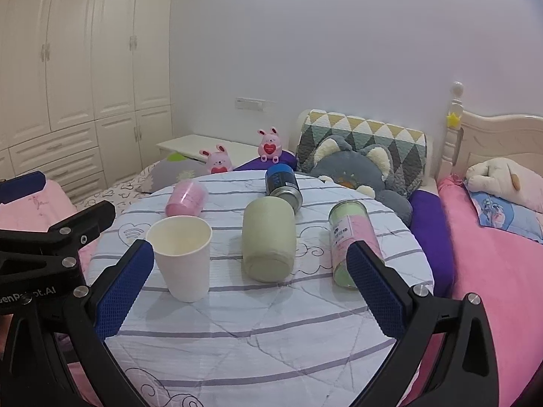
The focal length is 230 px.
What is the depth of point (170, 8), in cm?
166.8
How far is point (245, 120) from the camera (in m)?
1.61
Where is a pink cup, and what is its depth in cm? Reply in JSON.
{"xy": [187, 200], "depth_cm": 37.1}
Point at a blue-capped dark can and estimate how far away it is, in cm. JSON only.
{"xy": [281, 183], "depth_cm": 41.1}
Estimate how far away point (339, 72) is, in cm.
110.5
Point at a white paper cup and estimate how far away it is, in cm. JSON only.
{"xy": [179, 240], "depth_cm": 26.2}
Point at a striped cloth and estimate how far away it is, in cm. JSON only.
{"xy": [304, 342], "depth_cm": 18.8}
